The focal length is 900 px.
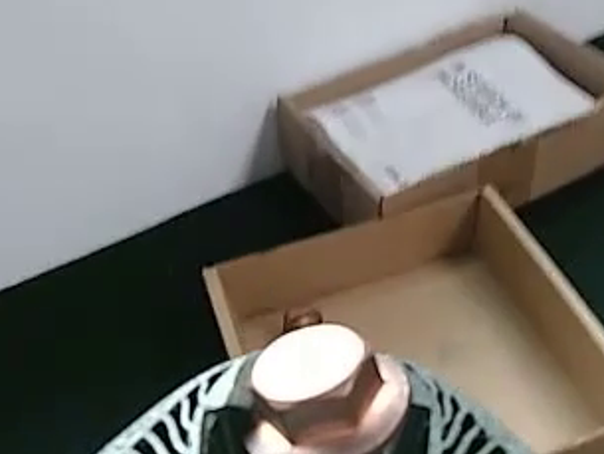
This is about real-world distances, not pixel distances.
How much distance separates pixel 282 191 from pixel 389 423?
0.420 meters

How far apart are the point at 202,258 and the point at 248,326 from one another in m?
0.063

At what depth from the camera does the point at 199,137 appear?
0.503m

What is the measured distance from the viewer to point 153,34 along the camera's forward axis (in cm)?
45.6

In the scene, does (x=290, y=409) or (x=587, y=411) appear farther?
(x=587, y=411)

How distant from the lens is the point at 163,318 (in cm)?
45.6

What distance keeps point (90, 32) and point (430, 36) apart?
0.210 meters

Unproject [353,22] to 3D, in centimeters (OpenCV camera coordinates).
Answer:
(2.9, -11.6, 51.0)

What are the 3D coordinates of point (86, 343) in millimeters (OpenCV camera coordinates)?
(-103, 56, 445)

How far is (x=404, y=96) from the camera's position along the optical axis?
1.681 feet

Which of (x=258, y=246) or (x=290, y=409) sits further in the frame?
(x=258, y=246)

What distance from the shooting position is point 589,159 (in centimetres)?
51.7

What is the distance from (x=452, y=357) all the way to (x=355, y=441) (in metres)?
0.320

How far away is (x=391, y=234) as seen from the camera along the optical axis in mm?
452

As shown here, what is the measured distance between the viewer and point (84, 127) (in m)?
0.466

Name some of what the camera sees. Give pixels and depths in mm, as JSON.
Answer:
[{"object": "copper bolt", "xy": [333, 413], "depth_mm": 109}, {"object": "sheet", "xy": [454, 127], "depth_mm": 486}, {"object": "open box", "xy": [446, 343], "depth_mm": 426}]

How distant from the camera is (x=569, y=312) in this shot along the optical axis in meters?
0.396
